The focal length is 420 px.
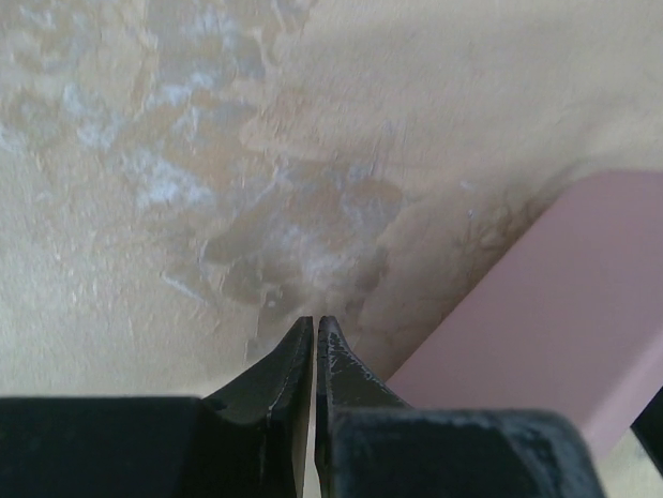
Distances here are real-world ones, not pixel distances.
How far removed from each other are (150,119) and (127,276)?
0.181ft

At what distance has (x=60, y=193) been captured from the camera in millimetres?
138

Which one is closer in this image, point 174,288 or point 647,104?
point 174,288

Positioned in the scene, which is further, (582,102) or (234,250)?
(582,102)

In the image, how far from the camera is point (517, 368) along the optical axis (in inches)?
5.18

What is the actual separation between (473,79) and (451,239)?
6.9cm

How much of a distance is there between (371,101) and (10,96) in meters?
0.12

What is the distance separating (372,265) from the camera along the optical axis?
174 millimetres

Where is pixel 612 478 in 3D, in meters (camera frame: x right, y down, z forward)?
(0.165, 0.135, 0.236)

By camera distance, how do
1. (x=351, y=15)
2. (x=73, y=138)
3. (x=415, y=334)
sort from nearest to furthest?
1. (x=73, y=138)
2. (x=351, y=15)
3. (x=415, y=334)

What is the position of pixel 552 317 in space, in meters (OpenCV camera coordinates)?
(0.074, 0.023, 0.138)

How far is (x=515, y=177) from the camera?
190 mm

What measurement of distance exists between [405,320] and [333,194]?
0.210 feet

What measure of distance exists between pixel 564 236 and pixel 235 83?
0.14 m

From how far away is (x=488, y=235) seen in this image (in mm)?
190

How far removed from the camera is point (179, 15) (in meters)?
0.14

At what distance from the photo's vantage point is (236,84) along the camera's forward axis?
15.0cm

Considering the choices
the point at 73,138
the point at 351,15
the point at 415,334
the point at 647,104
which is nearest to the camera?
the point at 73,138

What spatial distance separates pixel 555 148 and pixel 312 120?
11.9 cm

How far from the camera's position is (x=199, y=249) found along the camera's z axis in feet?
0.50

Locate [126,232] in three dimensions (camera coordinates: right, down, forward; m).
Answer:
(-0.071, -0.006, 0.145)

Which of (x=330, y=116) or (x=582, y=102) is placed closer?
(x=330, y=116)

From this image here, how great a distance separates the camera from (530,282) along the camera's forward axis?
15.6 cm
